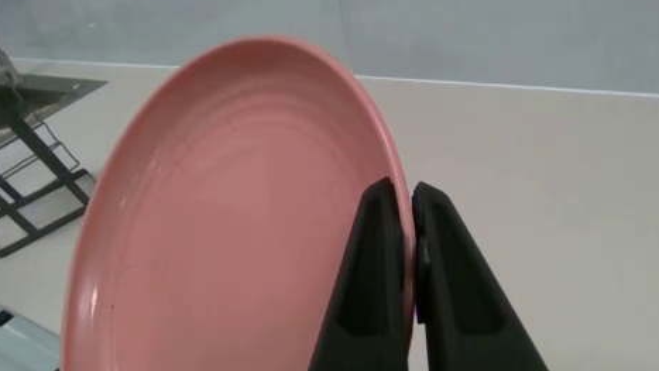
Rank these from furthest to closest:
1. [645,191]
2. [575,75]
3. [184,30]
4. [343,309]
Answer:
[184,30], [575,75], [645,191], [343,309]

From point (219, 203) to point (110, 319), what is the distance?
0.223ft

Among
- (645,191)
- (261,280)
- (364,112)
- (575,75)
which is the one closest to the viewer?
(364,112)

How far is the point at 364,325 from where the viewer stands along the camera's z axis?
80 mm

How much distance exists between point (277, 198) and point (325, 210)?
0.02m

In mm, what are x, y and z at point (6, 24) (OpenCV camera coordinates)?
(-889, -443, 1372)

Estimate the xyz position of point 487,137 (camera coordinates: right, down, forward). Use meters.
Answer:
(0.201, -0.061, 0.577)

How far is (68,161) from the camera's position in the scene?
31.71 inches

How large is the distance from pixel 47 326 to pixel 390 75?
0.60 meters

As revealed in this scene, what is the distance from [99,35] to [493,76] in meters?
0.97

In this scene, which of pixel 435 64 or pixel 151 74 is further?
pixel 151 74

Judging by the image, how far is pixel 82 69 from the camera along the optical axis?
4.101 ft

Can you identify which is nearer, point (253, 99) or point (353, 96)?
point (353, 96)

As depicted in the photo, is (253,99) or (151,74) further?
(151,74)

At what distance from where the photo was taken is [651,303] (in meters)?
0.34

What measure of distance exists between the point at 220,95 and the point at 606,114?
54.7cm

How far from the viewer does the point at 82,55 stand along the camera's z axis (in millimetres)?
1291

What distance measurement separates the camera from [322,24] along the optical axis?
31.90 inches

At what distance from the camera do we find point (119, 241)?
0.19 meters

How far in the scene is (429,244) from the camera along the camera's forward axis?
0.10m

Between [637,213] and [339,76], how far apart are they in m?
0.42

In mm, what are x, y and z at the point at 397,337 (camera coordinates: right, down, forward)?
(11, 26, 75)

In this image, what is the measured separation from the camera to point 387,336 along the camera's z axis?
0.248 feet
